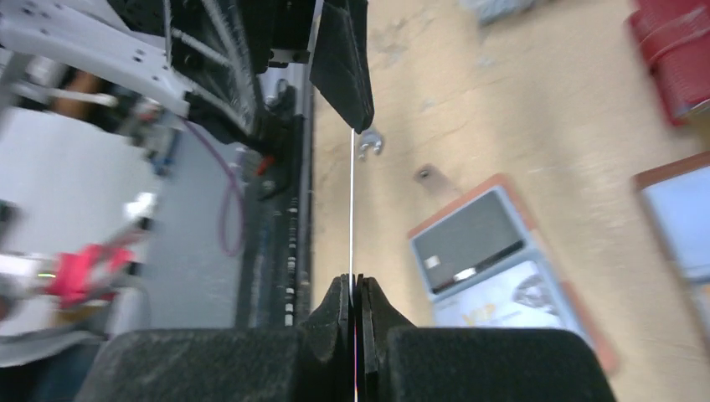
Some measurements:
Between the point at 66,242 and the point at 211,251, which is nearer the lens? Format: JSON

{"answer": "point at 211,251"}

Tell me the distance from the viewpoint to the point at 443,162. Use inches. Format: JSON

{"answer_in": 14.0}

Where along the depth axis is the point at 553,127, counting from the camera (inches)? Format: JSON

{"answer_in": 11.6}

